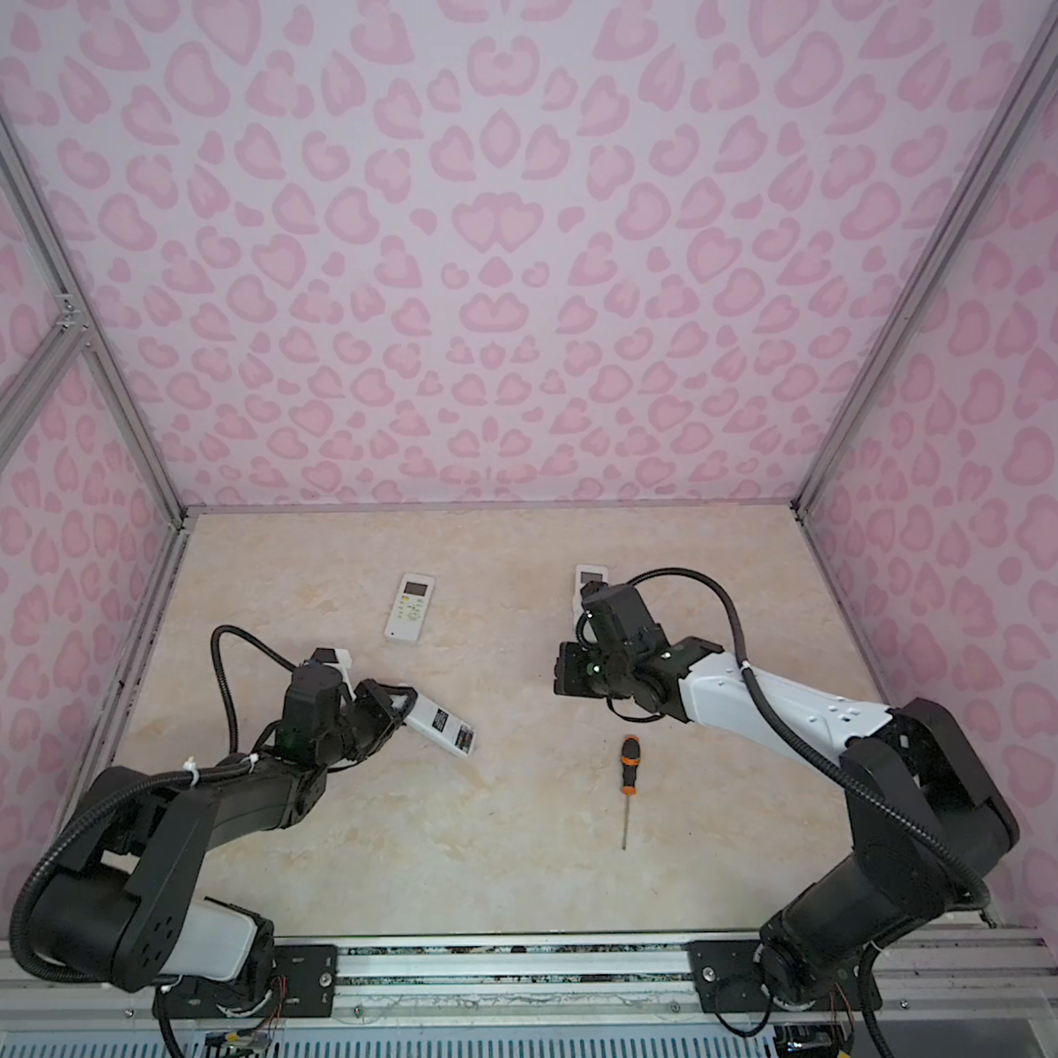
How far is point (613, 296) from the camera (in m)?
0.965
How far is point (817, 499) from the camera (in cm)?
123.7
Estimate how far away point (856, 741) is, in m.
0.486
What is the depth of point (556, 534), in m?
1.196
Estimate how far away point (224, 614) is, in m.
1.079
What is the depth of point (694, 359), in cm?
103.8
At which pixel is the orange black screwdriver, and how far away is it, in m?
(629, 755), 0.914 m
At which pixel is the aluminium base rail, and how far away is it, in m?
(475, 980), 0.761 m
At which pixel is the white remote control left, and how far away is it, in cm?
(411, 605), 106.8 cm
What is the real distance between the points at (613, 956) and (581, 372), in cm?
81.6
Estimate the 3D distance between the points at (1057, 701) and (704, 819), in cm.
42.5
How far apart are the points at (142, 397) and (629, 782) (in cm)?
95.1
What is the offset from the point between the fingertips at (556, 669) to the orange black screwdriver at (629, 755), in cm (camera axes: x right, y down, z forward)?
10.0, 11.7, -0.9
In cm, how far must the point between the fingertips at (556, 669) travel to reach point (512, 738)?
11.9
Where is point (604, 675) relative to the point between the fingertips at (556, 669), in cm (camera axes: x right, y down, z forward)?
3.5, -1.5, -14.0
